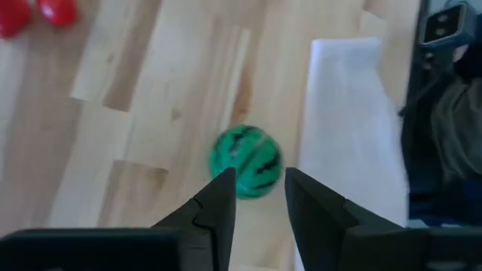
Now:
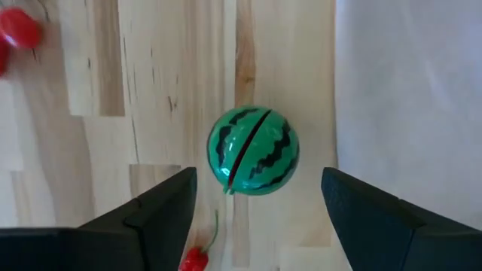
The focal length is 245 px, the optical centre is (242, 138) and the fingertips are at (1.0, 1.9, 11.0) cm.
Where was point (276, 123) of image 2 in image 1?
[272, 140]
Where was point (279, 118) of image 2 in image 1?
[273, 138]
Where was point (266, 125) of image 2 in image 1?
[268, 139]
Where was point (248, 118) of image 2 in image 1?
[255, 132]
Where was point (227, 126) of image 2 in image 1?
[239, 133]
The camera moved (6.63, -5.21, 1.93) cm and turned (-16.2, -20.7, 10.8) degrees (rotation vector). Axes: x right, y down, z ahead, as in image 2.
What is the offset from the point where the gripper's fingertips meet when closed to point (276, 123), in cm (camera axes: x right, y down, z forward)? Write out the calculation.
In image 1: (272, 140)
Lens distortion: small
With the camera's turn undone = (272, 140) rotated by (16.2, 20.7, -10.8) degrees = (367, 48)
Disparity in x = 367 - 276 = 91 px
Pixels from centre = 367 - 242 = 125 px
Depth = (focal length * move right - pixels from centre * move ahead) / disparity = (245 * 6.63 - 125 * 1.93) / 91 = (1624.35 - 241.25) / 91 = 1383.1 / 91 = 15.2 cm
Right of the camera = (x - centre x) * depth / focal length = (276 - 242) * 15.2 / 245 = 2.1 cm
Down from the camera = (y - centre y) * depth / focal length = (123 - 138) * 15.2 / 245 = -0.9 cm
Offset = (right, down, depth) - fingertips = (2.1, -0.9, 15.2) - (1.0, 1.9, 11.0) = (1.1, -2.8, 4.2) cm
Between the fingers? no
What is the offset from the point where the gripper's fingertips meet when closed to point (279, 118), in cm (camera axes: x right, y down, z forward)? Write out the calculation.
In image 1: (273, 138)
Lens distortion: small
With the camera's turn undone = (273, 138) rotated by (16.2, 20.7, -10.8) degrees = (368, 45)
Disparity in x = 368 - 279 = 89 px
Pixels from centre = 368 - 242 = 126 px
Depth = (focal length * move right - pixels from centre * move ahead) / disparity = (245 * 6.63 - 126 * 1.93) / 89 = (1624.35 - 243.18) / 89 = 1381.17 / 89 = 15.5 cm
Right of the camera = (x - centre x) * depth / focal length = (279 - 242) * 15.5 / 245 = 2.3 cm
Down from the camera = (y - centre y) * depth / focal length = (118 - 138) * 15.5 / 245 = -1.3 cm
Offset = (right, down, depth) - fingertips = (2.3, -1.3, 15.5) - (1.0, 1.9, 11.0) = (1.3, -3.2, 4.5) cm
Between the fingers? no
